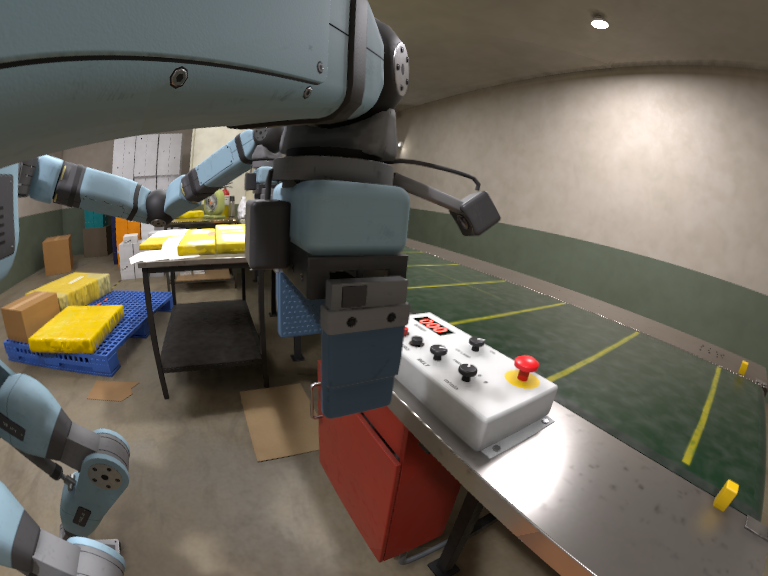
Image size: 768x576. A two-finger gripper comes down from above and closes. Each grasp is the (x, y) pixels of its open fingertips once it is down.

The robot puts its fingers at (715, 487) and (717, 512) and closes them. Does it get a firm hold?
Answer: Yes

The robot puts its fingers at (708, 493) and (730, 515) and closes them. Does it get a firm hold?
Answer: Yes

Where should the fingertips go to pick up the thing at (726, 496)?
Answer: [[708, 492], [734, 505]]

